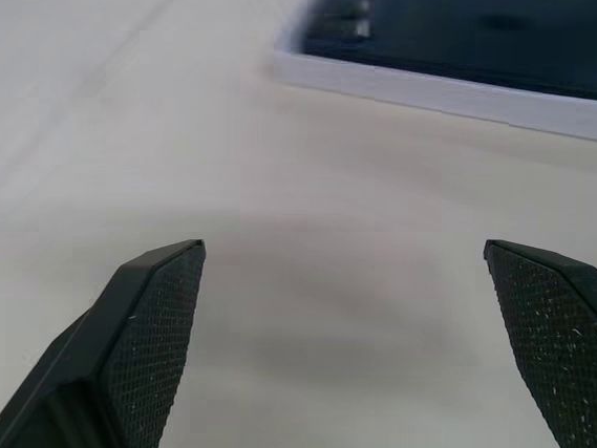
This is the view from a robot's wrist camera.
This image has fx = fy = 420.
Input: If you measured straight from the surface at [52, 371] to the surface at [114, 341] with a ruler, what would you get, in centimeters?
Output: Somewhere around 0.9 centimeters.
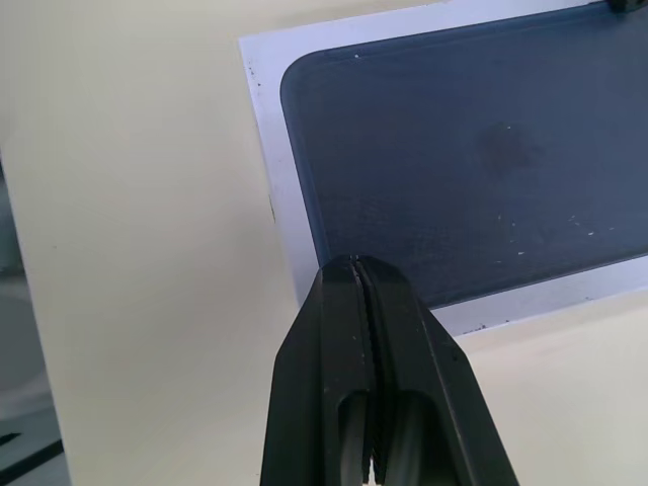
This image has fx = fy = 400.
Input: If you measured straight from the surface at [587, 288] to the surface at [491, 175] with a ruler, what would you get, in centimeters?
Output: Somewhere around 3.9 centimeters.
